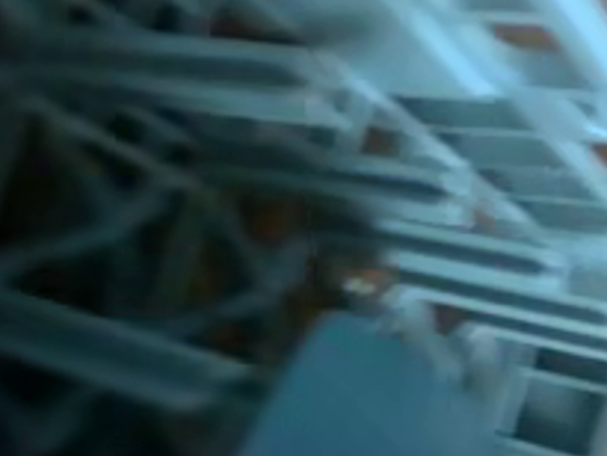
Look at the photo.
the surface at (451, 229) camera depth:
0.32 m
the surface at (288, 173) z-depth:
0.26 m
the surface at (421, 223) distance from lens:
0.30 m
